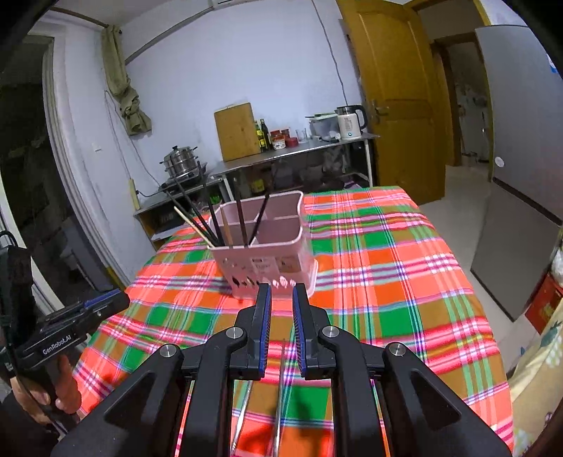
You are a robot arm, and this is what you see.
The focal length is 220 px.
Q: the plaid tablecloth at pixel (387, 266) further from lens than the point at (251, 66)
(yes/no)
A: no
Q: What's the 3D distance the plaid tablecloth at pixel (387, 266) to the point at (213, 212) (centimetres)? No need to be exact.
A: ~30 cm
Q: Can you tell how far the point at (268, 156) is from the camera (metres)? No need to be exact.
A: ~1.41 m
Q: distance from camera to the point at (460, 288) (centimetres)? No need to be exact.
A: ~23 cm
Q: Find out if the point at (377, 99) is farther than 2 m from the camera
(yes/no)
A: no
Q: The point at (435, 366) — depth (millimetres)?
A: ~168 mm
